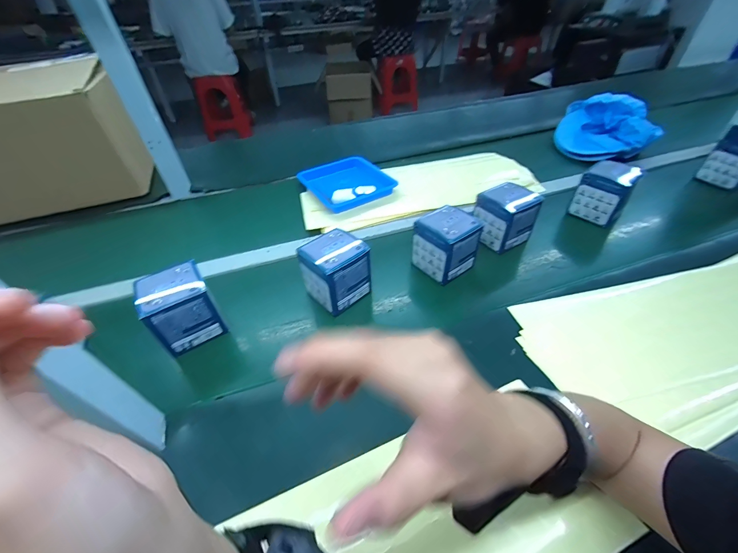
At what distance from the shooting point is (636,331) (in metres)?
0.62

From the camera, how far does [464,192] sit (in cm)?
85.7

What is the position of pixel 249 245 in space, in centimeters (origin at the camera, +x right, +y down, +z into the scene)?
(-25.7, -6.7, 67.9)

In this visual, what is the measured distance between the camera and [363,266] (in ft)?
1.58

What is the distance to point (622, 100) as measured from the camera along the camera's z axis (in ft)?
2.60

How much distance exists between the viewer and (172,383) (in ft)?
1.76

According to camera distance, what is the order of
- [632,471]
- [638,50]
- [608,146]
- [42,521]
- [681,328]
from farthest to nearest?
[638,50] → [608,146] → [681,328] → [632,471] → [42,521]

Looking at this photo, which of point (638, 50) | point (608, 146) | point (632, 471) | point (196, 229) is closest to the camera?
point (632, 471)

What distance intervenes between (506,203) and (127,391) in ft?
1.91

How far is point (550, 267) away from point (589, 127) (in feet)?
1.98

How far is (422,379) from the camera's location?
13.1 centimetres

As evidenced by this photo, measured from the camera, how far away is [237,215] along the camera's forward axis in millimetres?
723

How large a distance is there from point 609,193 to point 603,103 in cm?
44.9

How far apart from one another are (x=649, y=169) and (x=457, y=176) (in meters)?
0.55

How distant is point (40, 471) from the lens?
0.08 meters

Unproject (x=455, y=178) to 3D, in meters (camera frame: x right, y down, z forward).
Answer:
(0.235, -0.266, 0.860)

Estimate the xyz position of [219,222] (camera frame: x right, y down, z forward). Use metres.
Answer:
(-0.340, -0.123, 0.721)

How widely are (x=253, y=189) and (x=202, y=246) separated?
0.582ft

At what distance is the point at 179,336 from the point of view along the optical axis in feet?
1.42

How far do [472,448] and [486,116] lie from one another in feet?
4.39

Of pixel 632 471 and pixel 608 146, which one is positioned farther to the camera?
pixel 608 146

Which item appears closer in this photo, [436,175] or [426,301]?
[426,301]
